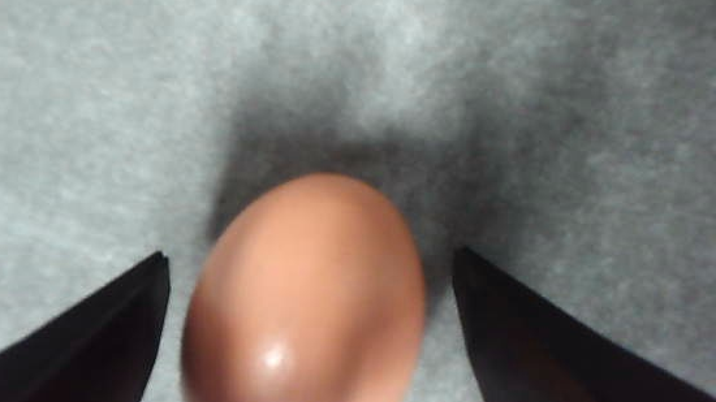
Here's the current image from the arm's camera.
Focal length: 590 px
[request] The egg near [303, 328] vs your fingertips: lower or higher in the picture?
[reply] Lower.
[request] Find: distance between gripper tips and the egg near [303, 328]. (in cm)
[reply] Roughly 3.0 centimetres.
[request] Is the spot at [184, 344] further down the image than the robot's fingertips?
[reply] Yes.
